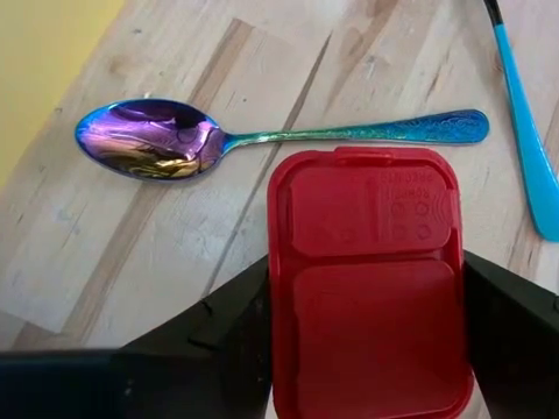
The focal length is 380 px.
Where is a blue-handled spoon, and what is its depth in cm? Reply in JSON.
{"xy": [531, 139], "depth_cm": 18.5}
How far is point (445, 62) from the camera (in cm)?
18.9
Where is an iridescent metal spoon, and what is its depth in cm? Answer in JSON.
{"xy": [259, 133], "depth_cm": 17.0}
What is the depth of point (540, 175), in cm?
18.4
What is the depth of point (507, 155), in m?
0.187
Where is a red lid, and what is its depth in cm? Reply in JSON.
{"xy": [368, 279], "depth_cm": 8.7}
